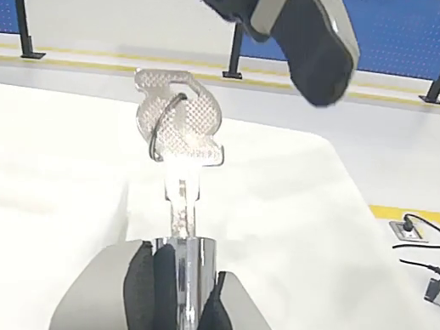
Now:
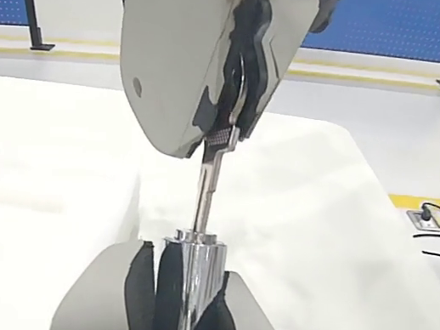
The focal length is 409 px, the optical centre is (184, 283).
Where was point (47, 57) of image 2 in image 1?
[38, 65]
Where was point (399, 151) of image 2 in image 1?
[383, 164]
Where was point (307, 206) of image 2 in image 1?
[289, 213]
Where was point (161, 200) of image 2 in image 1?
[148, 205]
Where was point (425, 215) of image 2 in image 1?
[407, 226]
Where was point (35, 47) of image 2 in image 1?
[25, 55]
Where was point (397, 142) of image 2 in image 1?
[381, 155]
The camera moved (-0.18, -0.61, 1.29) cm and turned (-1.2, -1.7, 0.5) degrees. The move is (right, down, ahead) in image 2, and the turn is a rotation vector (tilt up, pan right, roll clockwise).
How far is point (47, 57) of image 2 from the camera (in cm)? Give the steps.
In image 1: (38, 65)
Lens distortion: too large to triangulate
Depth ≈ 263.5 cm
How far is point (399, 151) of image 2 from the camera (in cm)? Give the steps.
In image 1: (383, 164)
Lens distortion: too large to triangulate
Depth ≈ 203.6 cm
